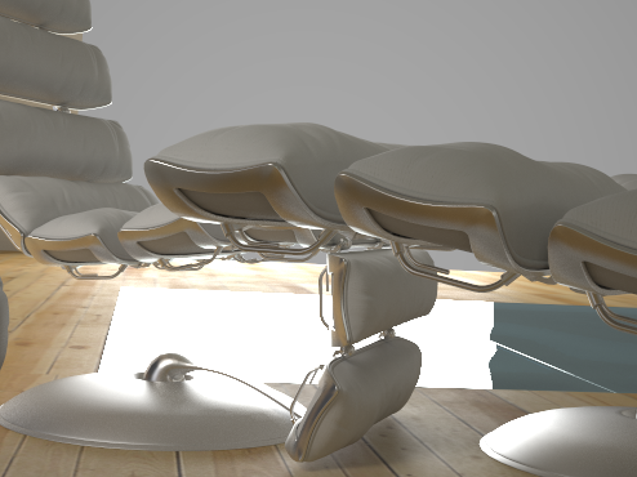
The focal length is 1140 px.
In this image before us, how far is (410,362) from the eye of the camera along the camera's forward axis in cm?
199

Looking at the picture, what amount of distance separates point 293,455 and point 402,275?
33 cm

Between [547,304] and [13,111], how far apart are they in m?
3.49

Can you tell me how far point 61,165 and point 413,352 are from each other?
0.70m

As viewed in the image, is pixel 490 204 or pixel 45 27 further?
pixel 45 27

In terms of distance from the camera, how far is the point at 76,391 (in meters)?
1.85

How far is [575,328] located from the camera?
395 cm

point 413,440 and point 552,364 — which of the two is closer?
point 413,440

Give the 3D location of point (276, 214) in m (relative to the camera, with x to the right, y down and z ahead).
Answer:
(-0.03, -0.02, 0.90)

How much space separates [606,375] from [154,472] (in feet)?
4.97

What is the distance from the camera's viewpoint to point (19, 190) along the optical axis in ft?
5.75

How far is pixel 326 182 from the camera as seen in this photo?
898 mm

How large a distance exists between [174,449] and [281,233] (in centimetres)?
36

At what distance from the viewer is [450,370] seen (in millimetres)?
2711

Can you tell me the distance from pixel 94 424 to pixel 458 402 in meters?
0.81

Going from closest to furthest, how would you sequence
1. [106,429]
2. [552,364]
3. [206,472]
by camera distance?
[206,472] < [106,429] < [552,364]

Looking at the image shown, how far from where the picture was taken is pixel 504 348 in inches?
127

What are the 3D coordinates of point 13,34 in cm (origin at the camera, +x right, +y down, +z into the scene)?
(-51, -34, 189)

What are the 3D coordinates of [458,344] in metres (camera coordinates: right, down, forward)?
(0.39, 0.30, 3.26)

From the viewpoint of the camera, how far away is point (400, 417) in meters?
2.07

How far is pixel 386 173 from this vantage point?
2.64 feet

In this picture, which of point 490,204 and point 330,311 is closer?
point 490,204

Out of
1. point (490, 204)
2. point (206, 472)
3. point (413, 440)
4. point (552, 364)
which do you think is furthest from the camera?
point (552, 364)
